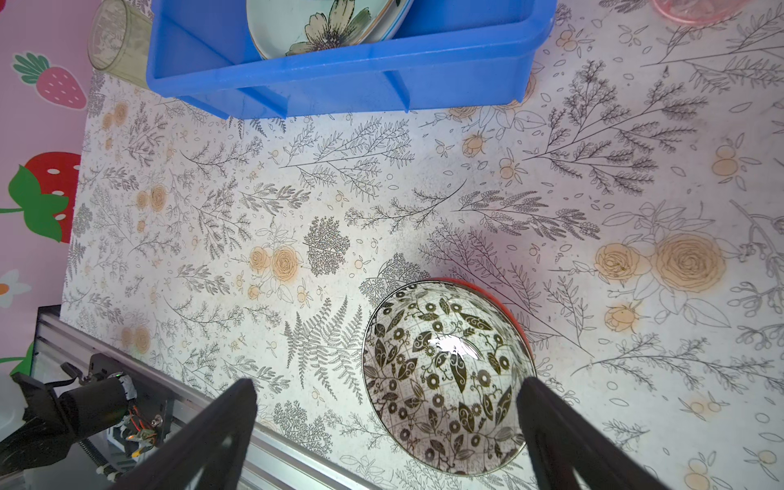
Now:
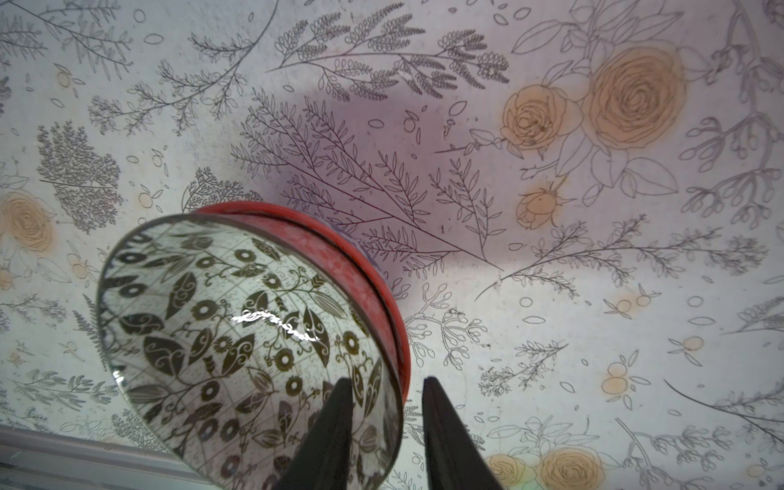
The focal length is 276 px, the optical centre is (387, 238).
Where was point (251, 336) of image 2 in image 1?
[415, 359]
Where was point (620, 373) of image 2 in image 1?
[701, 470]
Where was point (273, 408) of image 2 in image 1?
[425, 411]
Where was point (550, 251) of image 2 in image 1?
[631, 350]
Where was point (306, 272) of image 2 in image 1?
[462, 325]
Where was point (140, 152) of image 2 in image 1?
[365, 238]
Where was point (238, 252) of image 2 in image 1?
[428, 304]
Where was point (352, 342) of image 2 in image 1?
[485, 378]
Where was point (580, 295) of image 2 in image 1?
[657, 389]
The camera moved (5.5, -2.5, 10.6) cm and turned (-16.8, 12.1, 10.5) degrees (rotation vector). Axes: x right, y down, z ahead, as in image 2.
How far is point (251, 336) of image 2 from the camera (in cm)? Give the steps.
Match in image 1: (415, 359)
Lens distortion: small, but non-square pixels can throw off triangulation
Depth by eye ≈ 14.4 cm
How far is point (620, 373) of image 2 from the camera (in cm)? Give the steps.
Match in image 1: (701, 470)
Lens distortion: small, but non-square pixels can throw off triangulation
Depth by eye ≈ 15.3 cm
